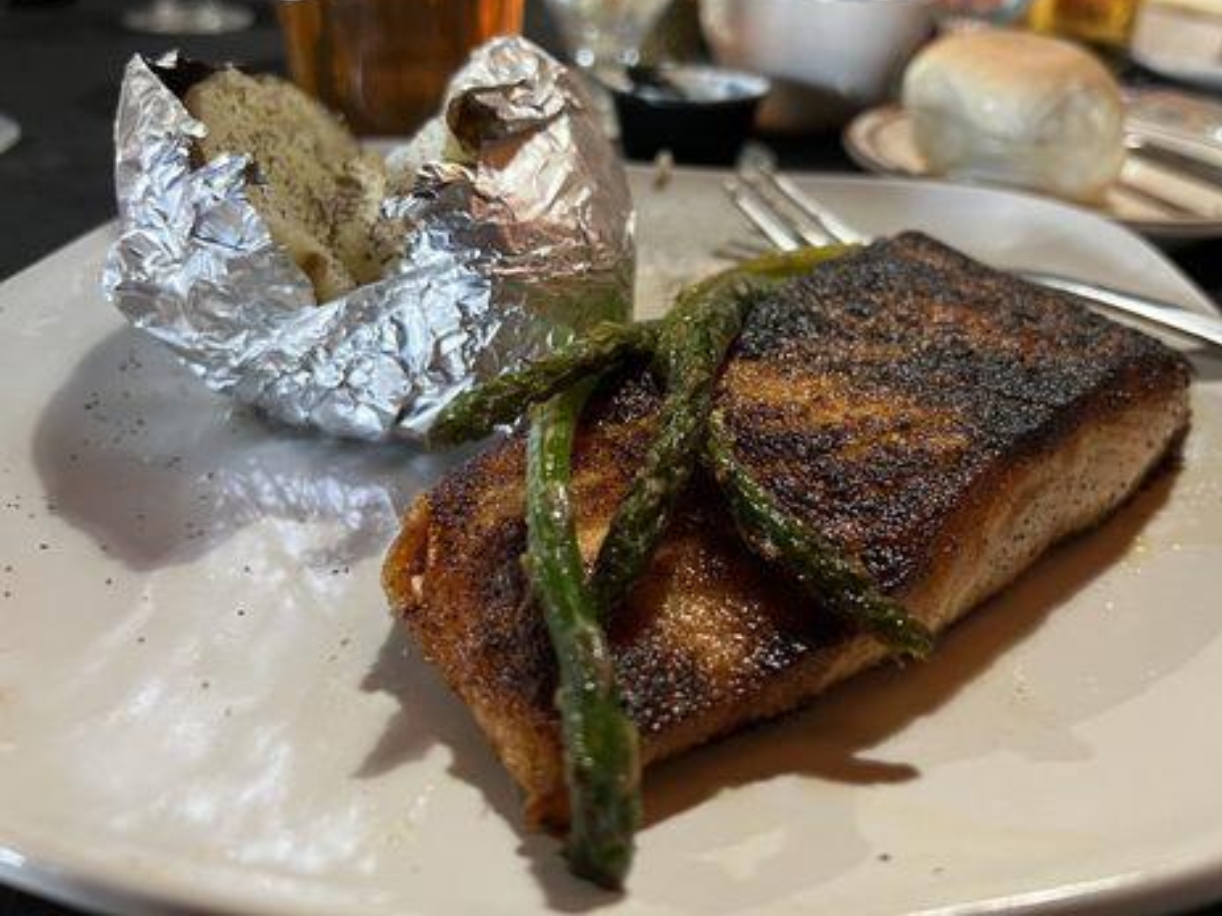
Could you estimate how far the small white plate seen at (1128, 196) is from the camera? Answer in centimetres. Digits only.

64.3

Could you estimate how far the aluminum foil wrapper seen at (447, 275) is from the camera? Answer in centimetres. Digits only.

43.8

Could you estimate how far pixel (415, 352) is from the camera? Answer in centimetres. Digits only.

43.8

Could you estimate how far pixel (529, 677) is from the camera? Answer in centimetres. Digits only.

35.9

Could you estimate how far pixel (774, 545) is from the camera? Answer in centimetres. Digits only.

37.4

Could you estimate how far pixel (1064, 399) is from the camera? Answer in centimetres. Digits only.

41.8

